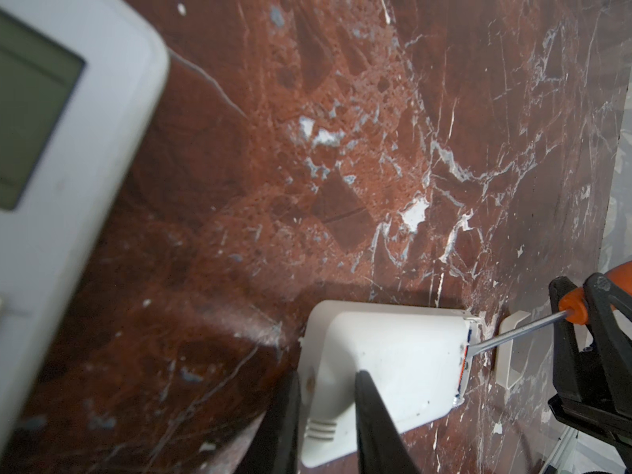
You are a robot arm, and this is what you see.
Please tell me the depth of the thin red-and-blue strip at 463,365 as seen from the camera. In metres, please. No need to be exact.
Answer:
0.14 m
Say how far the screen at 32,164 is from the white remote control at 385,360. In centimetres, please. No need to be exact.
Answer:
11 cm
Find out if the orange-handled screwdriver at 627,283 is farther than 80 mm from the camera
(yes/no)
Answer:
Yes
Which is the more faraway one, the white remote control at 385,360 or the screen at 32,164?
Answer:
The white remote control
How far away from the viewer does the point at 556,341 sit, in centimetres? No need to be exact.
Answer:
20 cm
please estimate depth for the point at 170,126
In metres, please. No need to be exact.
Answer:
0.07 m
